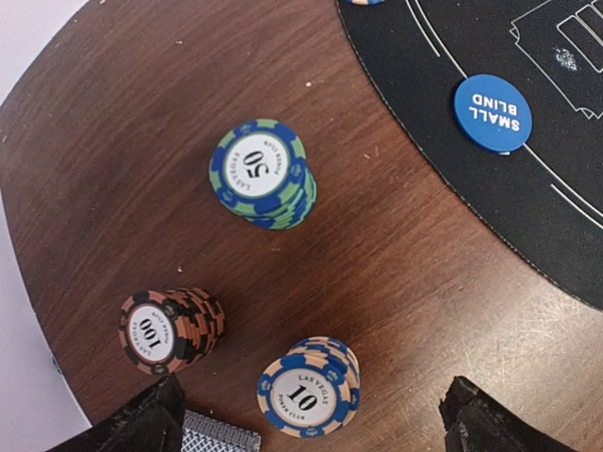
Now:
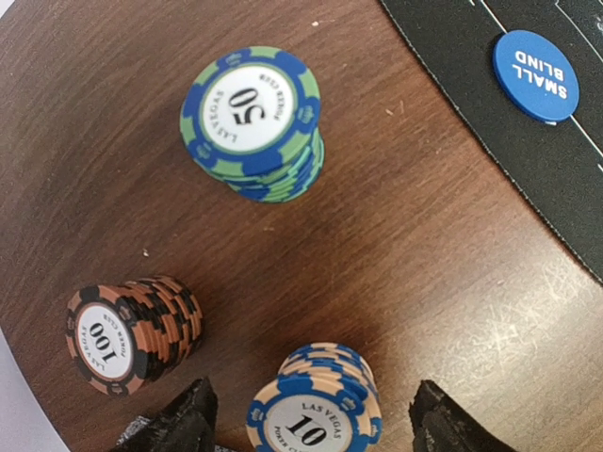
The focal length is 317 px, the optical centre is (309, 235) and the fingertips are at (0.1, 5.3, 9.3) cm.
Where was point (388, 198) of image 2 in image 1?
[366, 223]
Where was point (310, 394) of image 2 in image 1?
[304, 368]
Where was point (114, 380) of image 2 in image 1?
[157, 362]
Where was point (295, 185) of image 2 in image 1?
[294, 216]
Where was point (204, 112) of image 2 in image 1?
[227, 168]
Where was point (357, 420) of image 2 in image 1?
[339, 389]
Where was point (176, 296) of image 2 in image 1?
[205, 301]
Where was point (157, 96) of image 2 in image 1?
[186, 144]
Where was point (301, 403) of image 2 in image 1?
[298, 375]
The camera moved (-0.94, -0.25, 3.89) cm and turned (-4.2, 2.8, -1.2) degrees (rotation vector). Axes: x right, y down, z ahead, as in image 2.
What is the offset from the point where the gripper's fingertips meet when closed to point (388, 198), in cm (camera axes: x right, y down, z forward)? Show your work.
Same point in image 1: (366, 223)
Lens distortion: small
Without the rotation = (366, 223) rotated by (4.2, -2.8, 1.2) degrees = (351, 201)
Disparity in x = 351 - 388 = -37 px
Pixels from centre = 351 - 309 = 42 px
Depth = (focal length * move right - pixels from centre * move ahead) / disparity = (317 * (-0.94) - 42 * 3.89) / (-37) = (-297.98 - 163.38) / (-37) = -461.36 / (-37) = 12.5 cm
Right of the camera = (x - centre x) * depth / focal length = (388 - 309) * 12.5 / 317 = 3.1 cm
Down from the camera = (y - centre y) * depth / focal length = (198 - 235) * 12.5 / 317 = -1.5 cm
From the fingertips = (right, down, depth) - fingertips = (3.1, -1.5, 12.5) - (0.1, 5.3, 9.3) = (3.0, -6.8, 3.2) cm
Between the fingers? no
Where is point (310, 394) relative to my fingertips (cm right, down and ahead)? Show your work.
Same point in image 1: (304, 368)
Lens distortion: noticeable, but triangulation still works here
Without the rotation = (304, 368) rotated by (4.2, -2.8, 1.2) degrees = (286, 341)
Disparity in y = 341 - 394 = -53 px
Pixels from centre = 341 - 235 = 106 px
Depth = (focal length * move down - pixels from centre * move ahead) / disparity = (317 * (-0.25) - 106 * 3.89) / (-53) = (-79.25 - 412.34) / (-53) = -491.59 / (-53) = 9.3 cm
Right of the camera: about 0.0 cm
Down from the camera: about 5.1 cm
From the fingertips = (right, down, depth) - fingertips = (0.0, 5.1, 9.3) - (0.1, 5.3, 9.3) = (-0.1, -0.2, 0.0) cm
Between the fingers? yes
